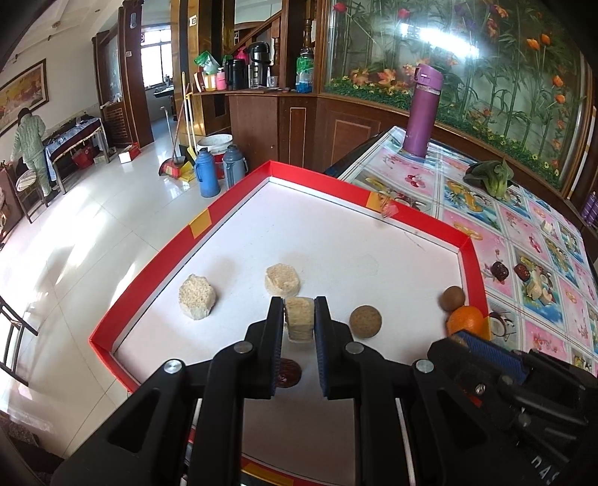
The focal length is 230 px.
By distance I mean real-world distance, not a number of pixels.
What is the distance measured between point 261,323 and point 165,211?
1728mm

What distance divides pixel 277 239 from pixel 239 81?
5.163 feet

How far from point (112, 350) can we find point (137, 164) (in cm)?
291.7

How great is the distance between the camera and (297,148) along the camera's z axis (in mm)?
1449

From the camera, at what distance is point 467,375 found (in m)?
0.070

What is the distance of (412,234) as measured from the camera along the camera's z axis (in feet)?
0.789

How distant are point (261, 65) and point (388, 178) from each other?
5.191ft

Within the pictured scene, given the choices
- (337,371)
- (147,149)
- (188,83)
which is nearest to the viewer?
(337,371)

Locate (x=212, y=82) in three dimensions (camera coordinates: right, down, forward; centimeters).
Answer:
(-62.7, -122.3, 130.9)

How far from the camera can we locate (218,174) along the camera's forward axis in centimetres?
162.6

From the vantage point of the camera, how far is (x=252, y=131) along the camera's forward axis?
4.659 ft

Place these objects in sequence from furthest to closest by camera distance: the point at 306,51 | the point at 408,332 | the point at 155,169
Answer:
the point at 155,169 → the point at 306,51 → the point at 408,332

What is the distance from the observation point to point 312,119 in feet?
4.315

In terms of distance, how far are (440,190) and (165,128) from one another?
14.131 ft

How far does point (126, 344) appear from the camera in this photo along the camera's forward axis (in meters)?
0.121

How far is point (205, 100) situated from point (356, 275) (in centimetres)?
199.2

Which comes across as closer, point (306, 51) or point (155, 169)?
point (306, 51)

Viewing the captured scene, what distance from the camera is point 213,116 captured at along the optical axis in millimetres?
1701

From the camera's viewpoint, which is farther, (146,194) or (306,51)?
(146,194)

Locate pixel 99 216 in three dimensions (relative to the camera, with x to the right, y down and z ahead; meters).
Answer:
(-1.721, -0.261, 1.446)

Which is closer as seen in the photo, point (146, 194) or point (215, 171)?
point (215, 171)

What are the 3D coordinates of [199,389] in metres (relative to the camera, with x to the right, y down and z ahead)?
(-0.034, 0.050, 0.063)

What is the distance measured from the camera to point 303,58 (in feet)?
3.398
